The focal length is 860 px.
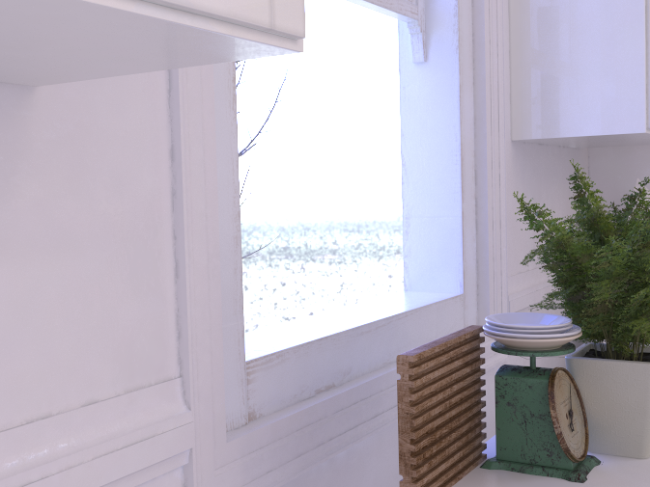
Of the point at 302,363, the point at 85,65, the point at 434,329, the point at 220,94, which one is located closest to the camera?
the point at 85,65

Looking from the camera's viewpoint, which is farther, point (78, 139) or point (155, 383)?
point (155, 383)

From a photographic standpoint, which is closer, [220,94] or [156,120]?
[156,120]

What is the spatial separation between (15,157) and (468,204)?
1.57 m

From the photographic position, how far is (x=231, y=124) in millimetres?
1446

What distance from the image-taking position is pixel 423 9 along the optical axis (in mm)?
2353

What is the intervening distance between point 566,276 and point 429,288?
36.5 inches

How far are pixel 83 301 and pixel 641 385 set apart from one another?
3.05ft

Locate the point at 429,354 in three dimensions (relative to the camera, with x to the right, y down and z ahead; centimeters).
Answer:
(16, 17, 129)

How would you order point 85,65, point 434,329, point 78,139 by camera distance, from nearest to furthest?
1. point 85,65
2. point 78,139
3. point 434,329

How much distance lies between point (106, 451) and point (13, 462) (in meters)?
0.14

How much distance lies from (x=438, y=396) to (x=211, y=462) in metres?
0.37

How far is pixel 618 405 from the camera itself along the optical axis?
1478 mm

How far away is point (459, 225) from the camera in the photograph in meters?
2.36

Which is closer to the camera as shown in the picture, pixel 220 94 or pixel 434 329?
pixel 220 94

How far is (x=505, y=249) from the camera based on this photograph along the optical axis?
98.7 inches

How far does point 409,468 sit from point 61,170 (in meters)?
0.65

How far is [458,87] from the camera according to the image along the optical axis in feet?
7.64

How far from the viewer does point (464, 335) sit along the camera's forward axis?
1414 millimetres

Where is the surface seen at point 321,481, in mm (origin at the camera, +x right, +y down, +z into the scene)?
(-7, 456, 1638)

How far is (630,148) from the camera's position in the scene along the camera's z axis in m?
3.32

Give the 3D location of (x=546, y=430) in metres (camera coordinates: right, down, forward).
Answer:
(0.37, 0.31, 1.42)

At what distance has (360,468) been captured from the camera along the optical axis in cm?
178
